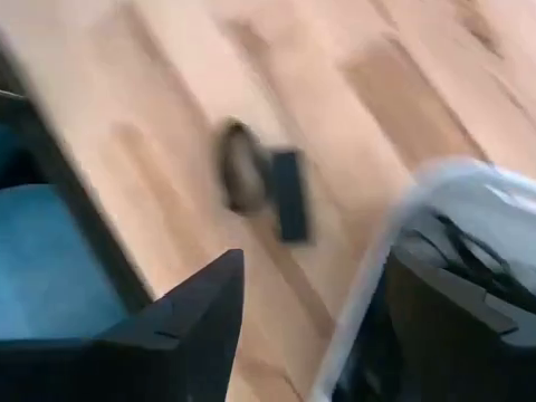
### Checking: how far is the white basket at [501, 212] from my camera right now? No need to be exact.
22 centimetres.

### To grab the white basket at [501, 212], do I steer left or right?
Right.

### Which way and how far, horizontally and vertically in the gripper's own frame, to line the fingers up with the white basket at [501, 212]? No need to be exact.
Right 12 centimetres, down 3 centimetres.

